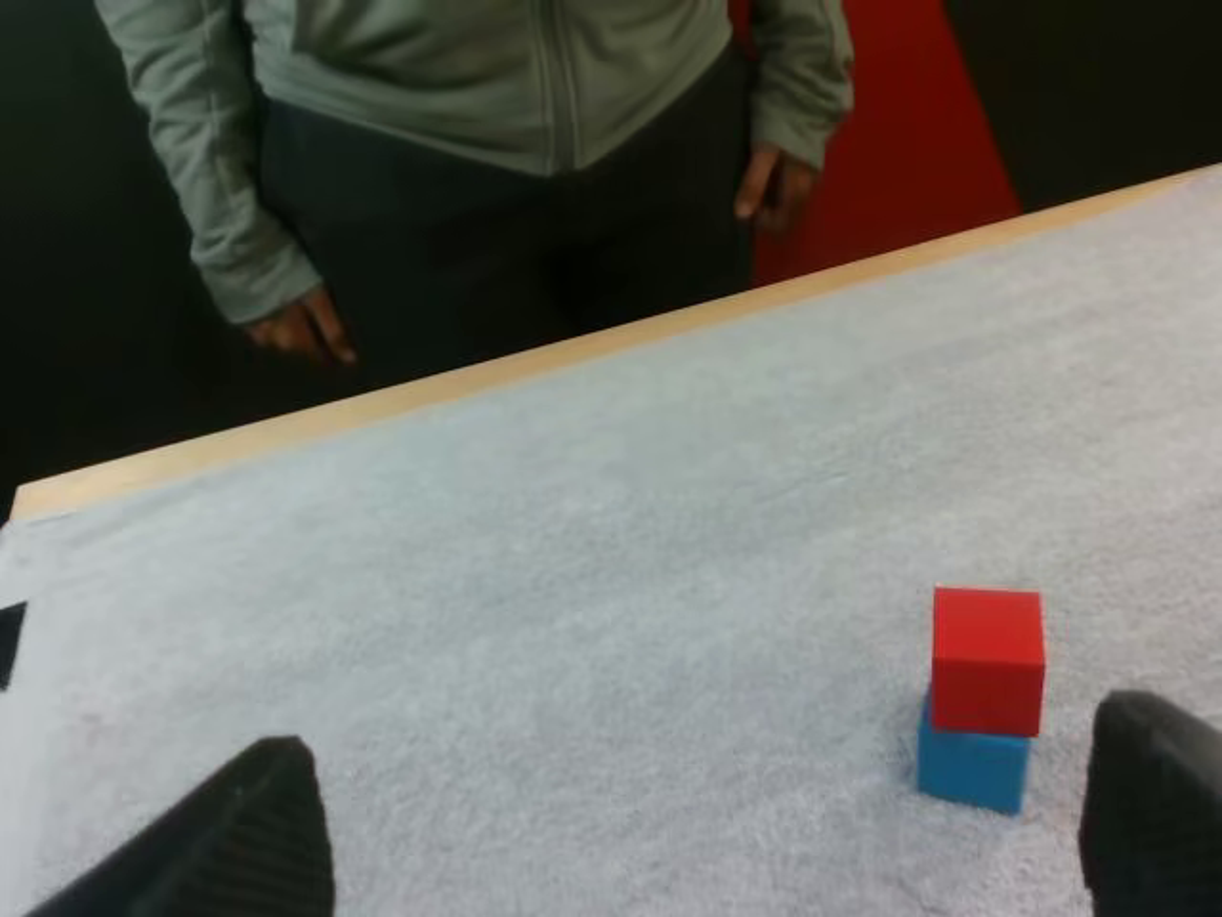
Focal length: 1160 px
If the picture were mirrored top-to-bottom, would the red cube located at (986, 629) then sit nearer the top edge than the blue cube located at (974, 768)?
no

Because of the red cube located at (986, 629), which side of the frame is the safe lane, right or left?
left

